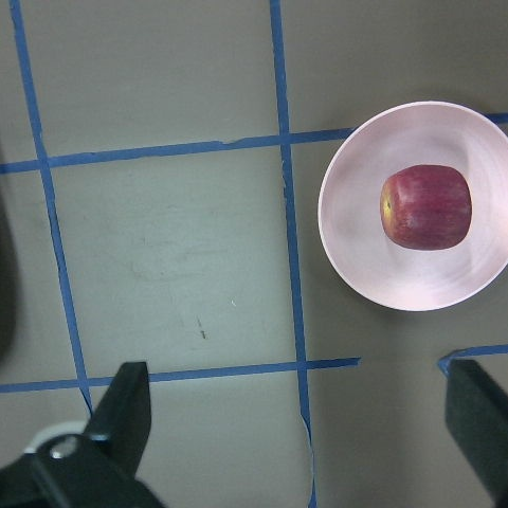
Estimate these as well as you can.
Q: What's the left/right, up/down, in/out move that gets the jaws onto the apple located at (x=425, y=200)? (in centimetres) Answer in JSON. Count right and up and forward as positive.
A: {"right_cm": 11.9, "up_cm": 2.8, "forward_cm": 26.5}
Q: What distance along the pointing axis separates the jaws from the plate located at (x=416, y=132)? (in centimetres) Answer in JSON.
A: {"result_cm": 33.2}
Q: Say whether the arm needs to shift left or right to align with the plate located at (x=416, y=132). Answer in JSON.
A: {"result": "right"}
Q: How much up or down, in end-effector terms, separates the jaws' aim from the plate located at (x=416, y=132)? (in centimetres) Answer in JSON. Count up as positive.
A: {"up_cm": 8.5}
